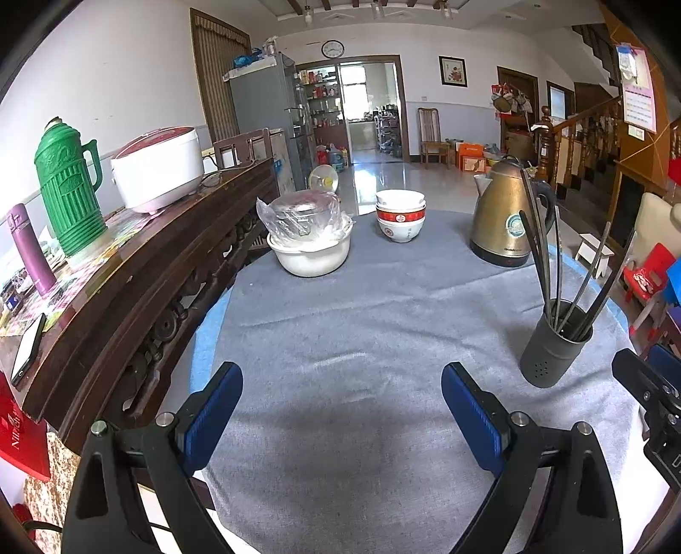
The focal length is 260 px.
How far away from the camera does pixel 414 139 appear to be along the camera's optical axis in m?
3.80

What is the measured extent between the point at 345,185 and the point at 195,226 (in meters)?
3.06

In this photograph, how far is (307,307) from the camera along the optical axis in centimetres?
46.8

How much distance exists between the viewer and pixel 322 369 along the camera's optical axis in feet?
1.18

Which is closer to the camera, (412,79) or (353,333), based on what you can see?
(353,333)

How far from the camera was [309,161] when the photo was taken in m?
3.10

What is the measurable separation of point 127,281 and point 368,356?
1.244 feet

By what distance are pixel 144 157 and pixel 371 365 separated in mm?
593

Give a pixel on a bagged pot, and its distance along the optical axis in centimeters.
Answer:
[311, 239], 47.6 centimeters

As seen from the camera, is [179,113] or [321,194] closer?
[321,194]

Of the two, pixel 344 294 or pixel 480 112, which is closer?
pixel 344 294

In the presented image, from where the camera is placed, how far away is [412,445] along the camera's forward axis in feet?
0.83

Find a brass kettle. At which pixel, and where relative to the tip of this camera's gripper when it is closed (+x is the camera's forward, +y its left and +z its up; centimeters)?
[507, 217], offset (30.2, -33.7, 18.5)

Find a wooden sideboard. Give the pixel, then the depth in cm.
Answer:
(141,264), 32.2 cm

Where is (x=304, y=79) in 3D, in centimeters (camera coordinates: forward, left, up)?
(325.3, 59.0, 355.2)

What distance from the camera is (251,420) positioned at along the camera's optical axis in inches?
11.80

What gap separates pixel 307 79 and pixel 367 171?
197.3cm

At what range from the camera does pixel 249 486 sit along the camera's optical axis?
0.736 ft

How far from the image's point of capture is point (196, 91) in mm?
1547

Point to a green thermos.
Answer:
[68,192]

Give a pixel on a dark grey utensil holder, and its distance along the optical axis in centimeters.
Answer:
[553, 345], 22.7 centimeters

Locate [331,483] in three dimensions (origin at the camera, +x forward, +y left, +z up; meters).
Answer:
(0.228, 0.009, -0.206)
